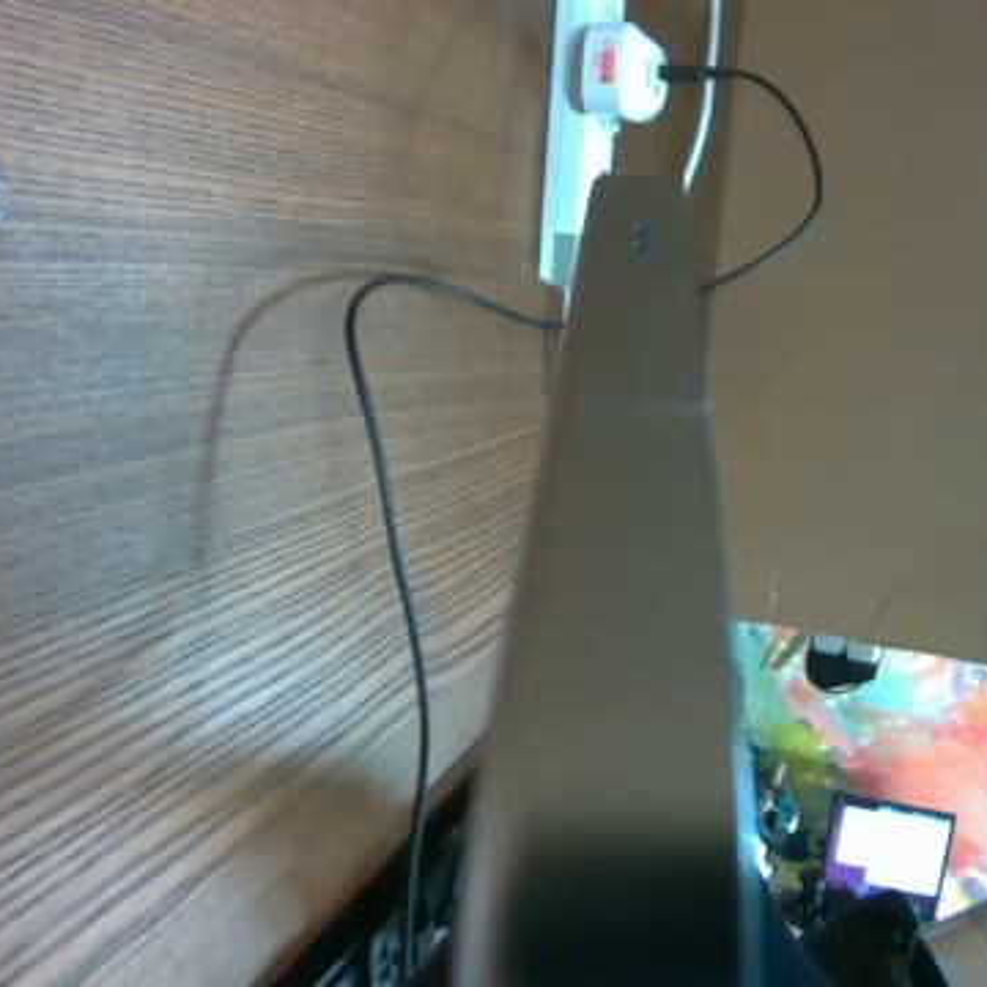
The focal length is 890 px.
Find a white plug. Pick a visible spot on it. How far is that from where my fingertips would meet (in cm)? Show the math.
Where the fingertips would meet: at (620, 810), depth ~ 9.5 cm
White plug: at (623, 91), depth ~ 49.8 cm
Ahead = object depth - fingertip depth = 49.8 - 9.5 = 40.3 cm
Right of the fingertips ~ -0.2 cm
Down from the fingertips ~ -26.1 cm
Straight-line distance = sqrt(ahead**2 + right**2 + down**2) = sqrt(40.3**2 + (-0.2)**2 + (-26.1)**2) = 48.0 cm
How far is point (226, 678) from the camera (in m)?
0.35
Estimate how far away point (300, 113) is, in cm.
33.6
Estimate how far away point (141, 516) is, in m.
0.30
